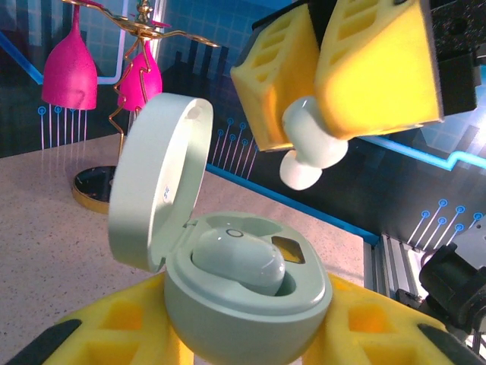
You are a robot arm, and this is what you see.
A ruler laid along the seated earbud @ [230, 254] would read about 2.0 cm.
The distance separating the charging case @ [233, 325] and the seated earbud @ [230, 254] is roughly 1.4 cm.
